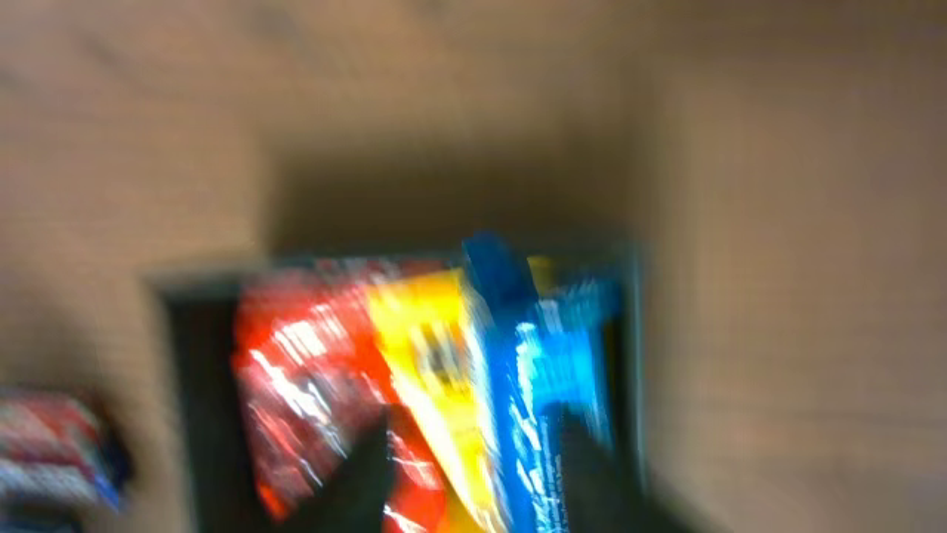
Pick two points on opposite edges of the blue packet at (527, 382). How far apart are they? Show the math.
True size ≈ 4.8 cm
Opposite edges: (479, 387), (606, 376)
Size in pixels = √((606 - 479)² + (387 - 376)²) = 127 px
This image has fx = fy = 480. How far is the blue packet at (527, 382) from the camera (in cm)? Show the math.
Distance from the camera = focal length × true size / size in pixels = 480 × 4.8 / 127 = 18.1 cm
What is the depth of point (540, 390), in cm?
17.7
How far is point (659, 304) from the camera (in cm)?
23.5
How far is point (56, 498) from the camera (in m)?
0.330
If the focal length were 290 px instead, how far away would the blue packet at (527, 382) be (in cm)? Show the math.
Distance from the camera = focal length × true size / size in pixels = 290 × 4.8 / 127 = 11.0 cm
